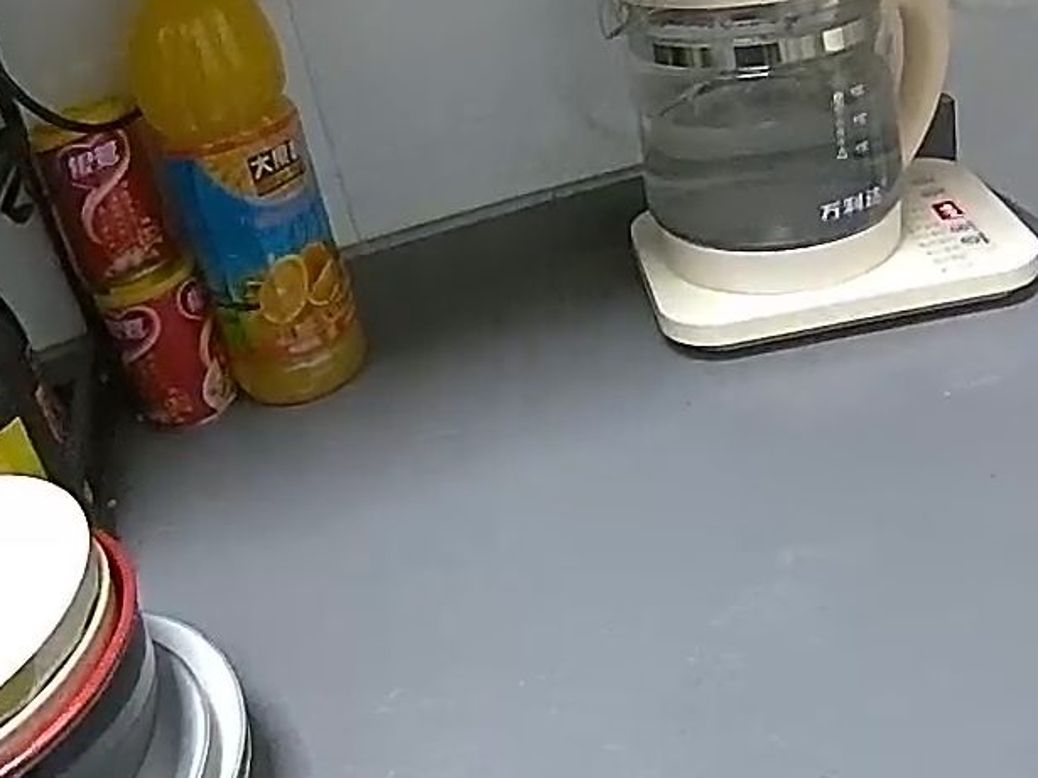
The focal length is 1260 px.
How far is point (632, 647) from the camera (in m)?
0.515
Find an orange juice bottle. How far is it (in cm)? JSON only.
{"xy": [203, 76], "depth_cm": 59.9}
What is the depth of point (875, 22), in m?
0.585
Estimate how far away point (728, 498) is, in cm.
57.9
